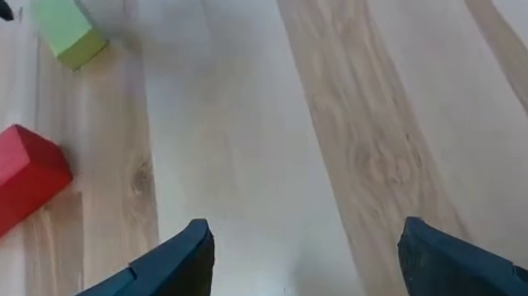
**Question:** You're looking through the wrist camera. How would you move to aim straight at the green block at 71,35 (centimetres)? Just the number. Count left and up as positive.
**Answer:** 13.6, 5.9

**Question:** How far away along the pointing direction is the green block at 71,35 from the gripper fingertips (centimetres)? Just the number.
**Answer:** 14.8

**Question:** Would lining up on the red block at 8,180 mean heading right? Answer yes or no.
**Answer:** no

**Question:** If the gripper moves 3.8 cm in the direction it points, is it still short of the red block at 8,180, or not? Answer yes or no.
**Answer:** yes

